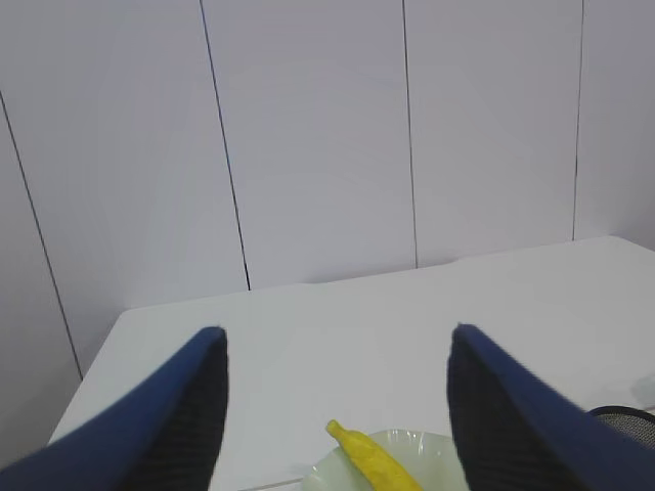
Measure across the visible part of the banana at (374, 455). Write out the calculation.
Actual size ≈ 3.2 cm
Endpoints: (360, 470), (382, 448)
Size in the image = √((382 - 360)² + (470 - 448)²) = 31 px
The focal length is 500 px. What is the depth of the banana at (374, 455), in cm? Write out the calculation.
Depth = focal length × actual size / size in the image = 500 × 3.2 / 31 = 51.6 cm
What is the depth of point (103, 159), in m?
1.014
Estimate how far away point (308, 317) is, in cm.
97.8
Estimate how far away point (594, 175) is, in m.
1.174
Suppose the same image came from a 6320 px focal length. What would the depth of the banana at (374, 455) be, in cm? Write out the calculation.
Depth = focal length × actual size / size in the image = 6320 × 3.2 / 31 = 652.4 cm
